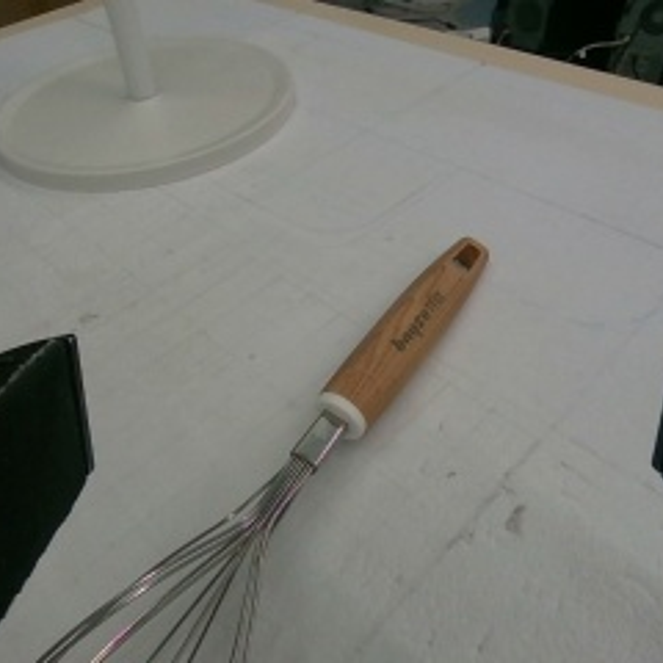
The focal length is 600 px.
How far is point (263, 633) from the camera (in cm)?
16.9
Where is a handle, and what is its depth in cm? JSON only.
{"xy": [360, 390], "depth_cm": 20.5}
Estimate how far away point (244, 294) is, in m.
0.274
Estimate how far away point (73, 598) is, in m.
0.181
